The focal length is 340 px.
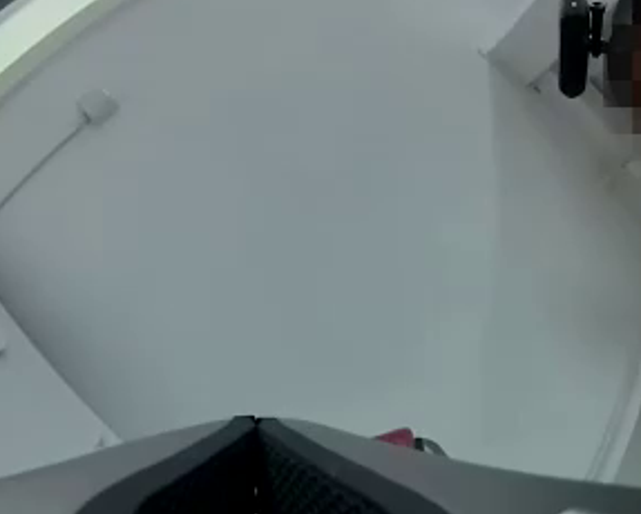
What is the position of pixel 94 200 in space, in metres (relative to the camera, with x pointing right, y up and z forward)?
(-0.579, 0.153, 0.734)

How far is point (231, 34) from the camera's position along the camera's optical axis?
0.952 metres

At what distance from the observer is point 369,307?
87.2 centimetres

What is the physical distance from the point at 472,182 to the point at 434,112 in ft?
0.851

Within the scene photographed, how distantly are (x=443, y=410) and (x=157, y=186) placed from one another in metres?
0.975

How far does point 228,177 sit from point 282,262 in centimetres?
26.8

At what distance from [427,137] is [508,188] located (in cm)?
32.9

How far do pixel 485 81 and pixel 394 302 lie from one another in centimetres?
95.3

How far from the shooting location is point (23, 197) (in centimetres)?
67.5

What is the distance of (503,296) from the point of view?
998mm

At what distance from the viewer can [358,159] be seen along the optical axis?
95.7 centimetres

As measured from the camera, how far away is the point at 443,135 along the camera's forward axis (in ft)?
3.487

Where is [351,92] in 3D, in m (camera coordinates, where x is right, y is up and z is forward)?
(0.111, 0.514, 1.007)

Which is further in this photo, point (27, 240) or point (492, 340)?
point (492, 340)

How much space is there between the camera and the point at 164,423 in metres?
0.675

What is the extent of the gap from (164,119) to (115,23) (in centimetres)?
47.7

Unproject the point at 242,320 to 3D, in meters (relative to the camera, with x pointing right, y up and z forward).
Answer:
(-0.185, -0.155, 0.779)

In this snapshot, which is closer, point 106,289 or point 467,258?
point 106,289

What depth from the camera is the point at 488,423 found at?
904 mm

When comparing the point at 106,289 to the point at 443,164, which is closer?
the point at 106,289

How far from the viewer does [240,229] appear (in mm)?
824
